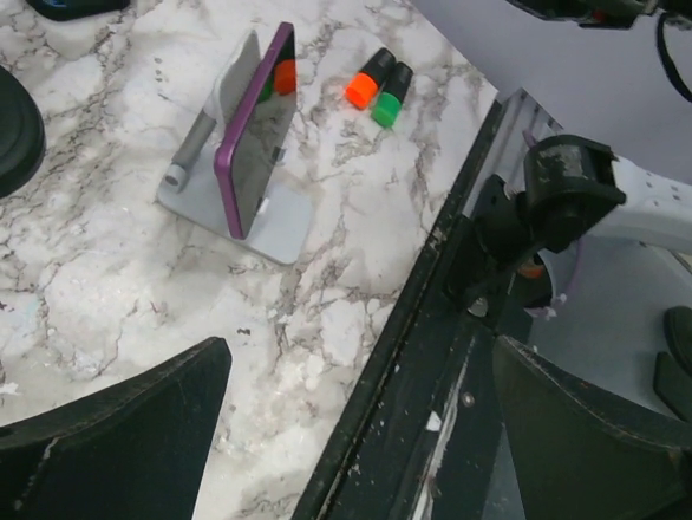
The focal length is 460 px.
**Question:** Were the purple phone moved across to the gripper's other side, would it appear left of the gripper in the image?
**Answer:** no

**Question:** With x growing to the right, is centre_x minus the silver phone stand at (x=187, y=189)'s x less than zero?
**Answer:** no

